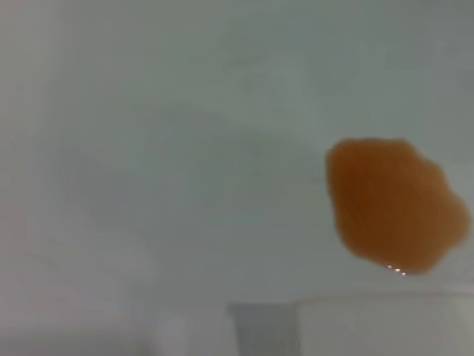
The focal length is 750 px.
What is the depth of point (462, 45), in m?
0.283
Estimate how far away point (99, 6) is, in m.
0.263
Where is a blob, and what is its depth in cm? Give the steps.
Position in the image: (396, 206)
Endpoints: (336, 143), (439, 259)
Span in pixels = √((439 - 336)² + (259 - 143)²) = 155 px
True span ≈ 5.0 cm
Depth = focal length × true span / span in pixels = 750 × 5.0 / 155 = 24.2 cm
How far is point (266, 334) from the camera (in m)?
0.225
